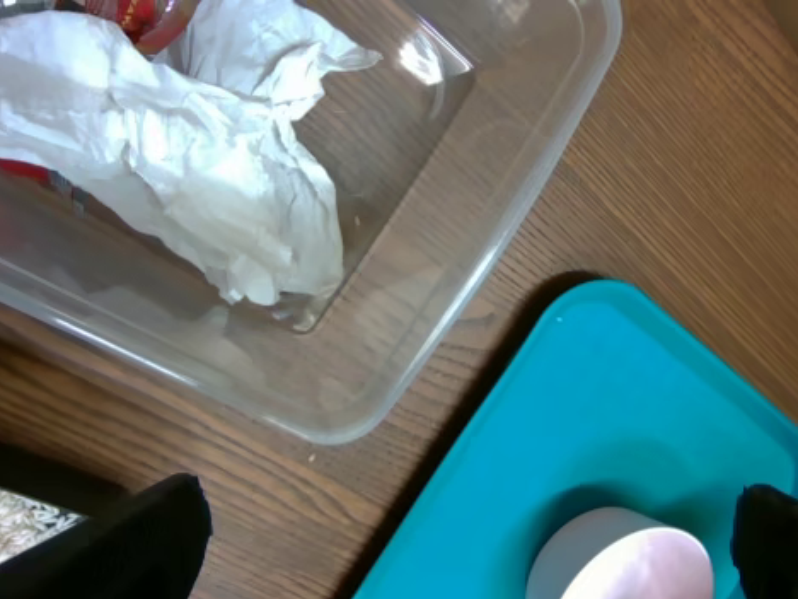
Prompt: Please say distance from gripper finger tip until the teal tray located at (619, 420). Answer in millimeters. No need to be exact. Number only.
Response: 272

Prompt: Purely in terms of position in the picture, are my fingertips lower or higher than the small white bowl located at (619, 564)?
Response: Higher.

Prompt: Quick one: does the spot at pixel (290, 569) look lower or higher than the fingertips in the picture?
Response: Lower.

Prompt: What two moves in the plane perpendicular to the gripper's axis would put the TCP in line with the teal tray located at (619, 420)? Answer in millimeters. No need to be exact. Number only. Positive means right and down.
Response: 94, 144

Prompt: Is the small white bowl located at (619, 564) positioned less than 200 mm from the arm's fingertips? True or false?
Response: False.

